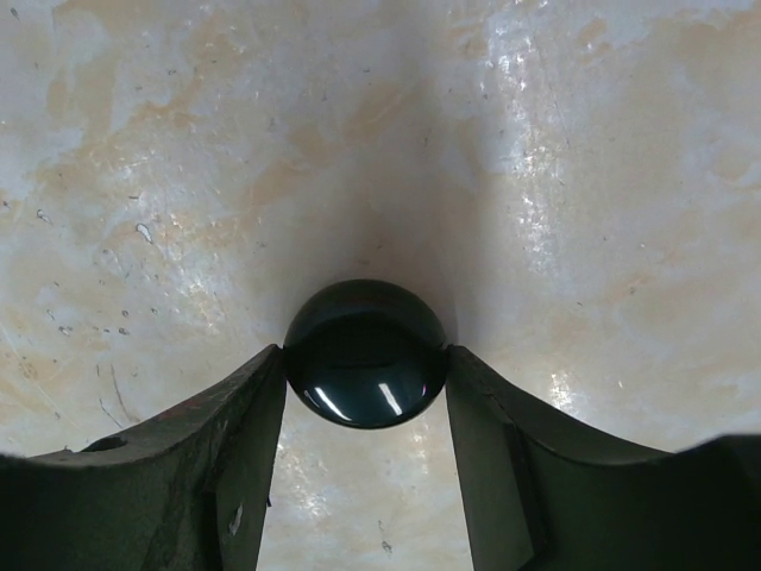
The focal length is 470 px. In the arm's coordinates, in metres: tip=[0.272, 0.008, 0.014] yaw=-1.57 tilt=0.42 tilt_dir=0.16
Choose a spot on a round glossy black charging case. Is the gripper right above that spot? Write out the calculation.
Round glossy black charging case: pixel (365, 353)
Where the gripper would land: (368, 352)
Offset right in the picture: about 0.000 m
Offset up in the picture: about 0.008 m
Picture right, in the arm's axes = (cos(yaw), sin(yaw)) = (cos(-1.57), sin(-1.57)) = (0.001, -1.000)
Picture up, in the arm's axes = (-sin(yaw), cos(yaw)) = (1.000, 0.001)
Move = offset right * picture right + offset up * picture up = 0.000 * (0.001, -1.000) + 0.008 * (1.000, 0.001) = (0.008, 0.000) m
Goal = tip + move = (0.272, 0.008) + (0.008, 0.000) = (0.280, 0.008) m
Distance to move = sqrt(0.008^2 + 0.000^2) = 0.008 m
Lined up (within 0.02 m)? 0.008 < 0.02, so yes
